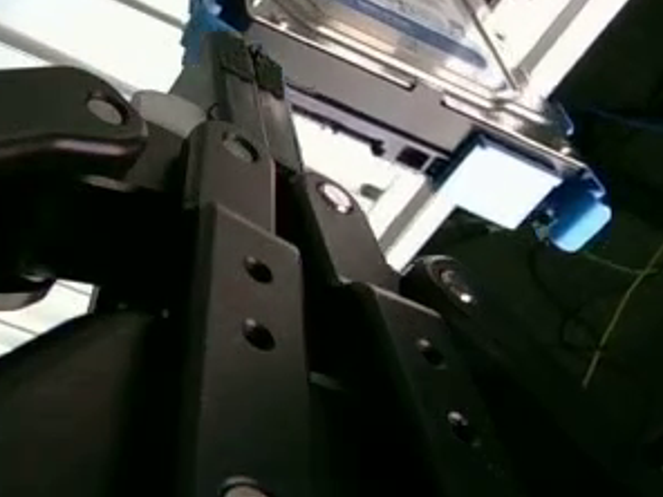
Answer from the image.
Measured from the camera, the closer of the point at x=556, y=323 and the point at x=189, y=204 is the point at x=189, y=204.
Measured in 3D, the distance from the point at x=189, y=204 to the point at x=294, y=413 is 3.7 cm.
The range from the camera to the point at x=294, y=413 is 8.0 cm.
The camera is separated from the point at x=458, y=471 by 8.5 cm.
